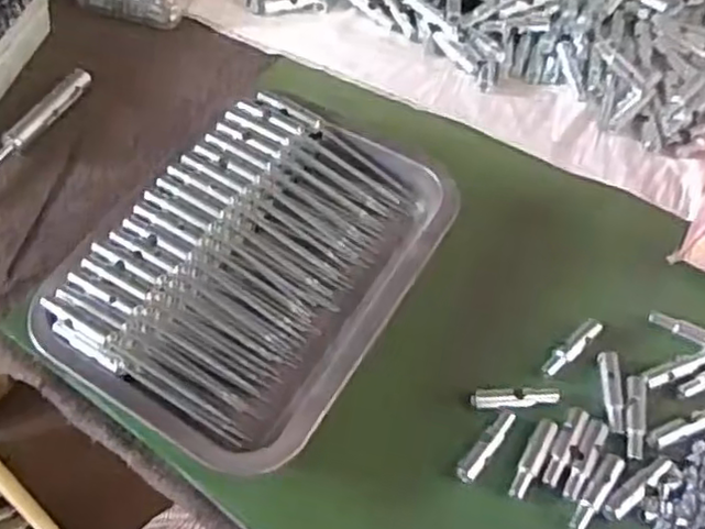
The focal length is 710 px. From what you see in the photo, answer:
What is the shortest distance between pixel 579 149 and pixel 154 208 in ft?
1.052

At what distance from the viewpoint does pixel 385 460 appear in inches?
16.63

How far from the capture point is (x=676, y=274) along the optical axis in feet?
1.692

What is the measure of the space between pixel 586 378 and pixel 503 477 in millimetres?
88

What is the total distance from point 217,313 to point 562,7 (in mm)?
393

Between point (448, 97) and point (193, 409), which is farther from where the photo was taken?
point (448, 97)

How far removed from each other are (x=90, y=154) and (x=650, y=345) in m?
0.411

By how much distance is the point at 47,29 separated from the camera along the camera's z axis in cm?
57.8

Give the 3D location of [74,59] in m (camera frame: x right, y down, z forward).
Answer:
(-0.232, -0.170, 0.570)

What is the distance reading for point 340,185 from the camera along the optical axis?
0.496 meters

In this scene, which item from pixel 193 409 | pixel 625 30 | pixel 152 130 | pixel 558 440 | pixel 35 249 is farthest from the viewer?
pixel 625 30

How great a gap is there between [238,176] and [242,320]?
10.0 centimetres

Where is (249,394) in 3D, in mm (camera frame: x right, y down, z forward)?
(-63, 78, 419)

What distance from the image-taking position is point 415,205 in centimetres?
50.5

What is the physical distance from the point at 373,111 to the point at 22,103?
0.913 ft

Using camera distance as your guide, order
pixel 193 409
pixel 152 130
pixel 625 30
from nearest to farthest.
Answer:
1. pixel 193 409
2. pixel 152 130
3. pixel 625 30

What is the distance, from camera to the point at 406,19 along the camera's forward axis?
0.623 m

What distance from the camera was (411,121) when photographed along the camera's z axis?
558 millimetres

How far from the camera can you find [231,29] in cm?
61.0

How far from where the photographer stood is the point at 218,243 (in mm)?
448

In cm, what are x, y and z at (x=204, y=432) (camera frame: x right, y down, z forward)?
(-8.3, 9.4, 38.7)

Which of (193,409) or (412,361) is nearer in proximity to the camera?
(193,409)

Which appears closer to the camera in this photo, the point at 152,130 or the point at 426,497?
the point at 426,497
